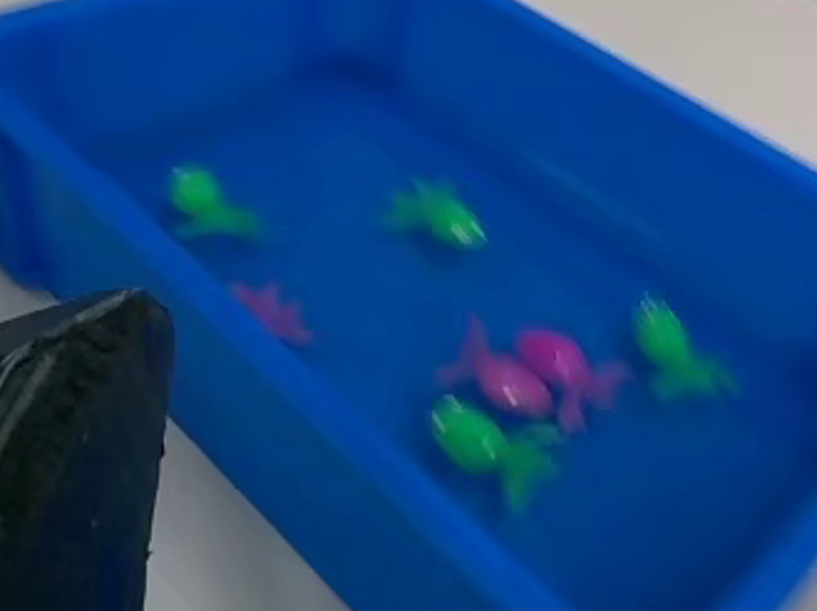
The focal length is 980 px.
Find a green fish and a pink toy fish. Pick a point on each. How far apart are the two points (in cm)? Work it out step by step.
Green fish: at (473, 440), depth ≈ 27.3 cm
Pink toy fish: at (557, 358), depth ≈ 30.0 cm
Difference in the image plane ≈ 3.3 cm
Depth difference = 30.0 − 27.3 = 2.7 cm
Distance = √(difference in the image plane² + depth difference²) = √(3.3² + 2.7²) = 4.3 cm
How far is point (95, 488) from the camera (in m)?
0.076
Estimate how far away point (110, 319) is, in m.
0.085
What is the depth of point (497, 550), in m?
0.190
